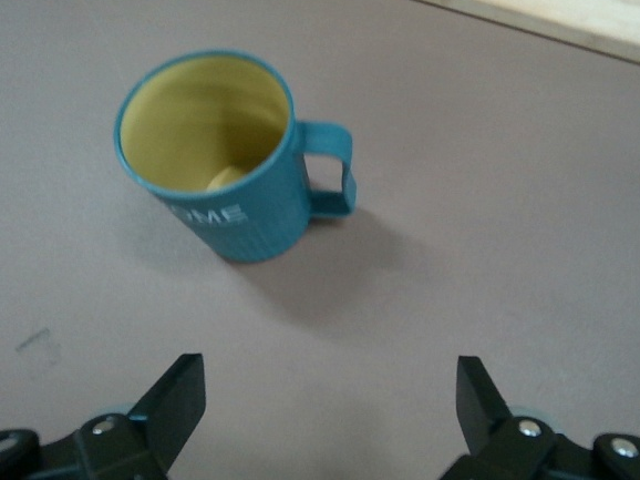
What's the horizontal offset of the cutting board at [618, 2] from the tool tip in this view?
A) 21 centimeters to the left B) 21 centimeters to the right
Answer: B) 21 centimeters to the right
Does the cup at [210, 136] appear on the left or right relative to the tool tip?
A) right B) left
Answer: B) left
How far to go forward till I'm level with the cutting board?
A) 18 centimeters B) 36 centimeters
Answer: A) 18 centimeters
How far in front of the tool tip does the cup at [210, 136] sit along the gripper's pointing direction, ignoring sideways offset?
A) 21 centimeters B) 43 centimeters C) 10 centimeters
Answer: C) 10 centimeters
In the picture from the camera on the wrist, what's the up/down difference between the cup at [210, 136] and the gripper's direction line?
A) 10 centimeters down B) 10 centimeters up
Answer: B) 10 centimeters up
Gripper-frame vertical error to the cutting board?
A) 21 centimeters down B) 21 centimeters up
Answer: B) 21 centimeters up
